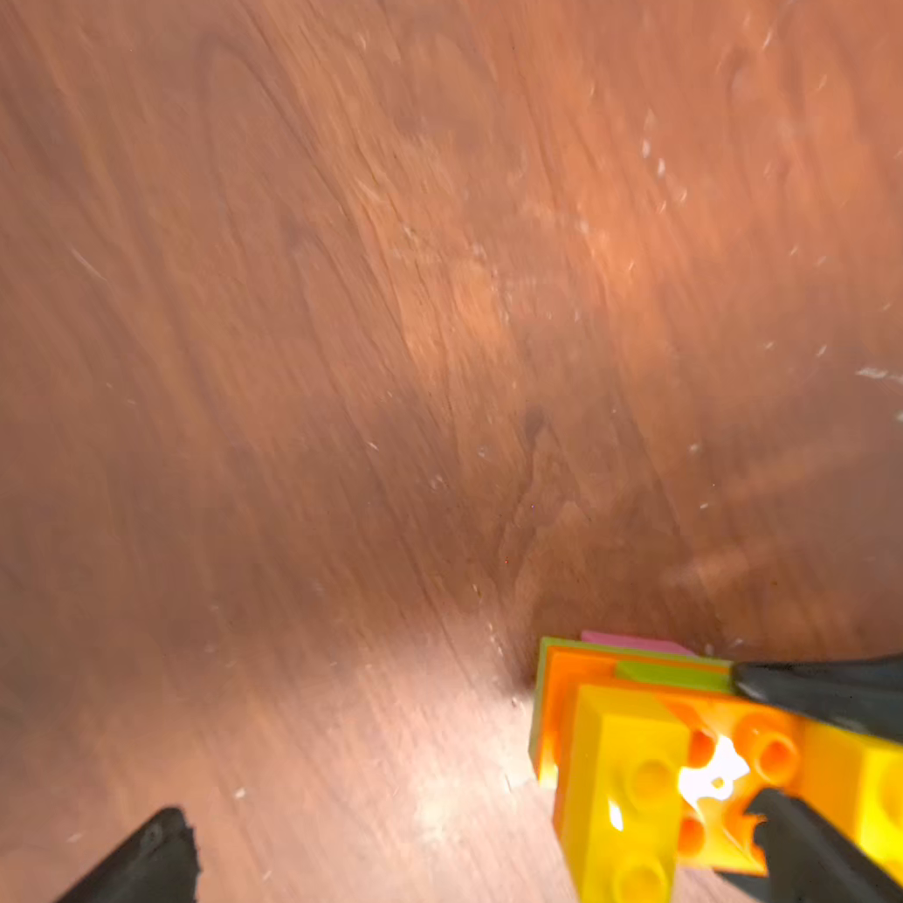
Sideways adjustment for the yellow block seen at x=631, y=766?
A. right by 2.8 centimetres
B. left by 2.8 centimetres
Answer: A.
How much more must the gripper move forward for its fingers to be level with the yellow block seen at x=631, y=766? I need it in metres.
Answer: 0.015 metres
